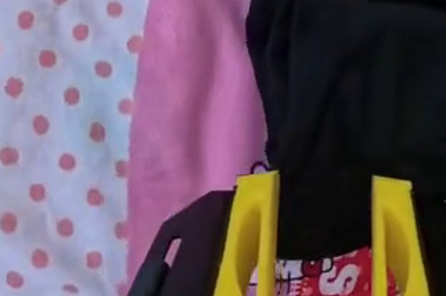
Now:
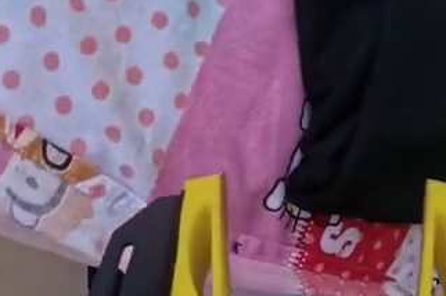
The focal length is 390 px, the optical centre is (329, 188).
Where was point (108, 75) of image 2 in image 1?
[40, 240]
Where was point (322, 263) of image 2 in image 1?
out of view
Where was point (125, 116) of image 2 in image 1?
[73, 270]
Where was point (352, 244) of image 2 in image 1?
[353, 279]
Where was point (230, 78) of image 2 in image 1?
[163, 184]
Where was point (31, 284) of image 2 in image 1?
out of view
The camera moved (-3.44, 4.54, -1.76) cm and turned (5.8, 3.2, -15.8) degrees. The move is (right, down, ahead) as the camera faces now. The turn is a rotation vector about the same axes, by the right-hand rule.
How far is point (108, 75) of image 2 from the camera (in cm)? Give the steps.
In image 1: (40, 240)
Lens distortion: too large to triangulate
Estimated depth ≈ 14.1 cm
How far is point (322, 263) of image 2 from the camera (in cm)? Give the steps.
In image 1: out of view, so can't triangulate
Estimated depth ≈ 24.3 cm
